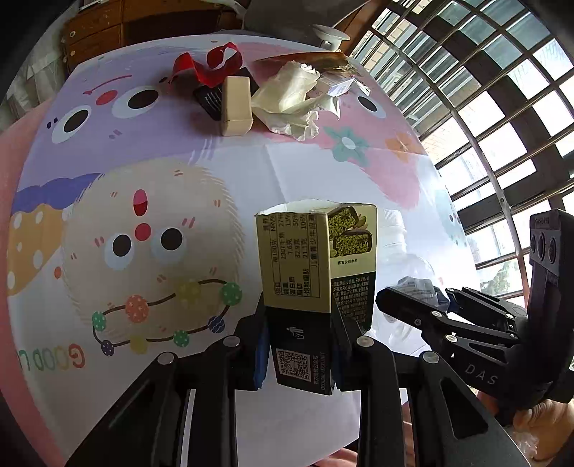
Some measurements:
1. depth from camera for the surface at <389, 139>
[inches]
roughly 14.0 inches
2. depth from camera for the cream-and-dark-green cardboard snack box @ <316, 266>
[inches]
roughly 3.3 inches
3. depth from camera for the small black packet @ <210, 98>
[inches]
roughly 8.7 inches
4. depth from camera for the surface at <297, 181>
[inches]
roughly 9.7 inches
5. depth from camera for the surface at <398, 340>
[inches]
roughly 9.1 inches
